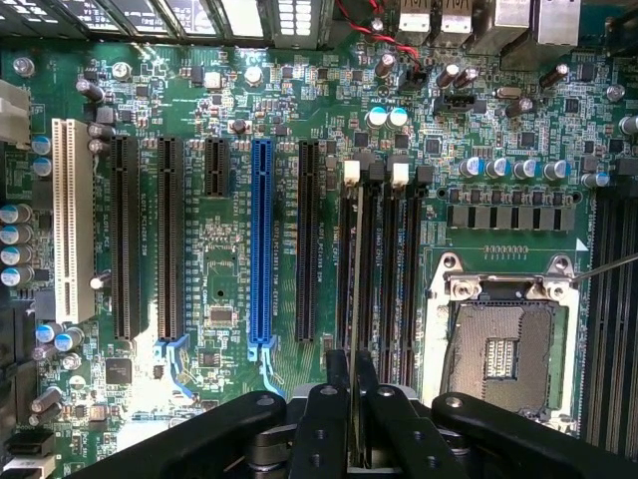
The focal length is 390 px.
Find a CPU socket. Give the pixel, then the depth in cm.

[504, 349], 18.9 cm

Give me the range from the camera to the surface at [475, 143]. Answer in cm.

18.3

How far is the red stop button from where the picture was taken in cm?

not in frame

